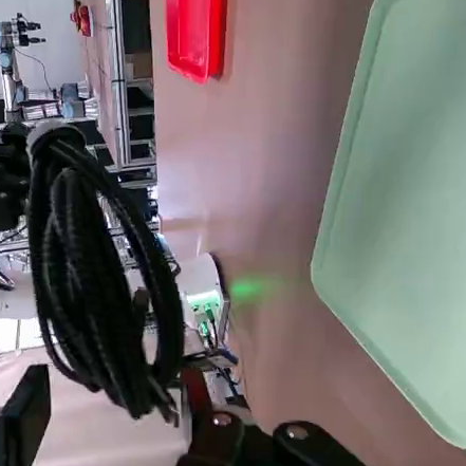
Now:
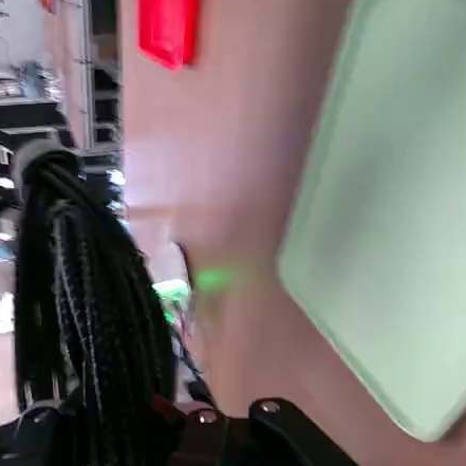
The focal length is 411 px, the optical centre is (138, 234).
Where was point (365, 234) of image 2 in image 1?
[395, 235]
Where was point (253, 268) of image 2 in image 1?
[285, 276]
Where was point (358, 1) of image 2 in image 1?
[377, 3]
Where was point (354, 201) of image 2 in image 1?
[382, 203]
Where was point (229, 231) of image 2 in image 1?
[261, 239]
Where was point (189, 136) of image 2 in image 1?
[219, 147]
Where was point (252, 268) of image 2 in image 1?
[284, 276]
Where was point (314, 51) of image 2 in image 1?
[336, 55]
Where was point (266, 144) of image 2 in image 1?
[293, 150]
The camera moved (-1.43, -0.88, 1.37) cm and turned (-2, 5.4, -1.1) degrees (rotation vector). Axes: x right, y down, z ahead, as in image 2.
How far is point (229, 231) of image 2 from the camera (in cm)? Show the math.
Same point in image 1: (261, 239)
Lens distortion: small
With the camera's turn undone = (261, 239) rotated by (2, -5.4, 1.1) degrees = (220, 227)
Shift in x = 220 - 229 = -9 px, too small to triangulate
Depth by eye ≈ 75.9 cm
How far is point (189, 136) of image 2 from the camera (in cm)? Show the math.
Same point in image 1: (219, 147)
Lens distortion: small
With the camera's turn undone = (219, 147) rotated by (2, -5.4, 1.1) degrees = (182, 134)
Shift in x = 182 - 189 = -7 px, too small to triangulate
Depth by eye ≈ 89.1 cm
